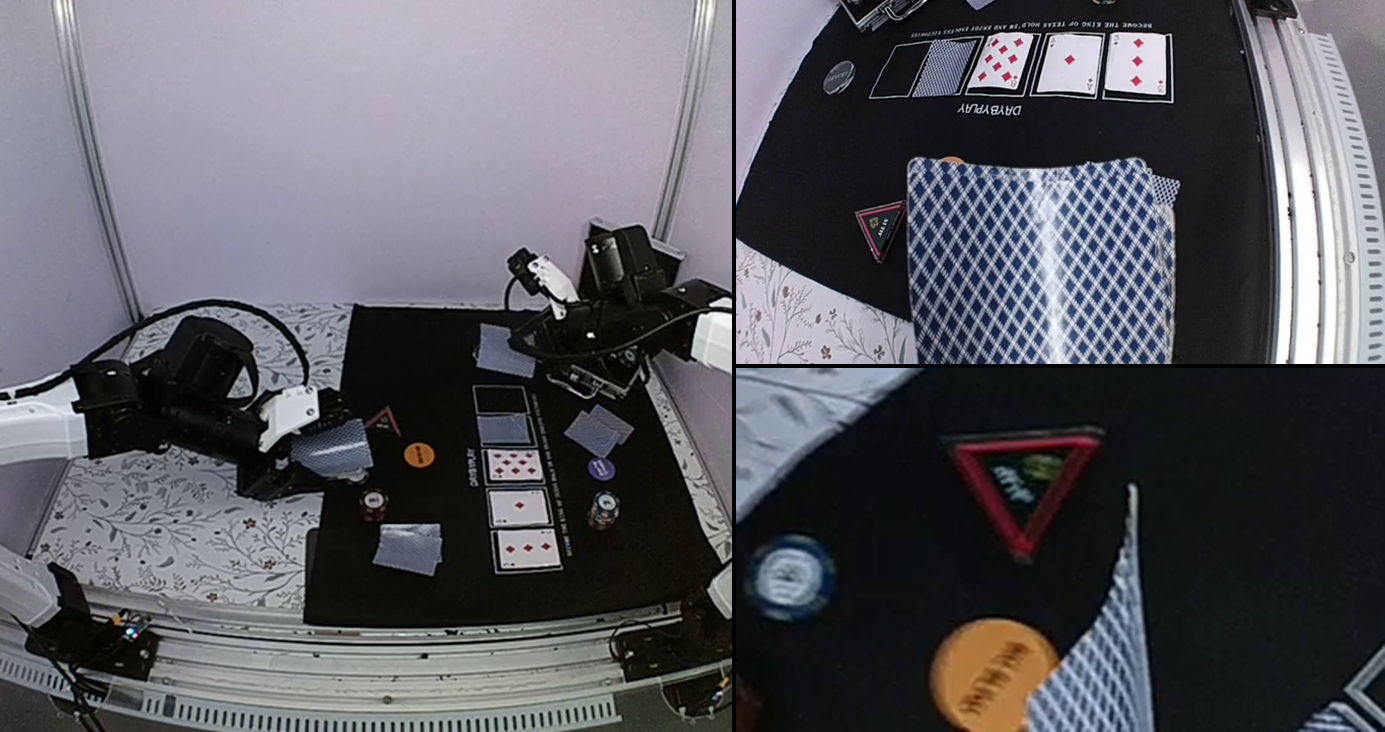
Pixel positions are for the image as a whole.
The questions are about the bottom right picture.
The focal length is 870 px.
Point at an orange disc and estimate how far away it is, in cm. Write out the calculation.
Pixel: (994, 677)
Endpoints: (961, 730), (1015, 621)
Apparent size = sqrt((1015 - 961)**2 + (730 - 621)**2) = 122 px
Actual size ~ 5.0 cm
Distance from the camera = focal length * actual size / apparent size = 870 * 5.0 / 122 = 35.7 cm
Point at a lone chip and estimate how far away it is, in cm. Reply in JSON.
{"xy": [790, 578], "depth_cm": 35.9}
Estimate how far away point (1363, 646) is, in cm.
33.5
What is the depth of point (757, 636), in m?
0.348
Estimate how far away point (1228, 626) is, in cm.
34.2
